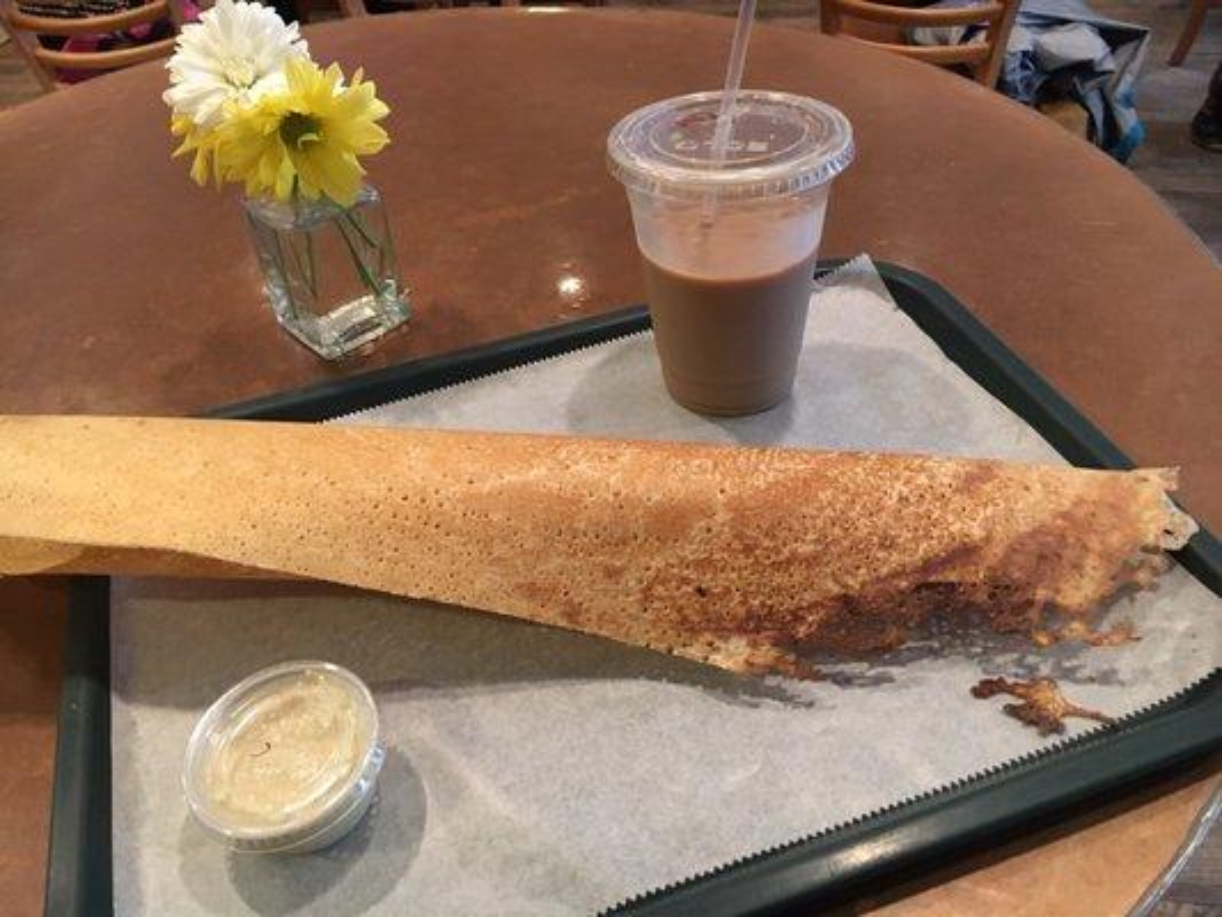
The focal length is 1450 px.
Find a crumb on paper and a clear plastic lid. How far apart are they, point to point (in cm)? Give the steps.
Crumb on paper: pixel (1037, 704), depth ≈ 48.9 cm
Clear plastic lid: pixel (753, 152), depth ≈ 55.9 cm
Offset in the image plane ≈ 22.1 cm
Depth offset = 55.9 - 48.9 = 7.0 cm
Total distance = sqrt(offset in the image plane^2 + depth offset^2) = sqrt(22.1^2 + 7.0^2) = 23.2 cm
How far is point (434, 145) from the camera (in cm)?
80.0
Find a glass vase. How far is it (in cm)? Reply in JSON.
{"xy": [329, 269], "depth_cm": 64.3}
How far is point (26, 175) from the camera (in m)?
0.803
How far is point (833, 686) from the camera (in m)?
0.504
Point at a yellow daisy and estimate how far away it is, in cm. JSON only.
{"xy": [303, 136], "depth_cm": 56.7}
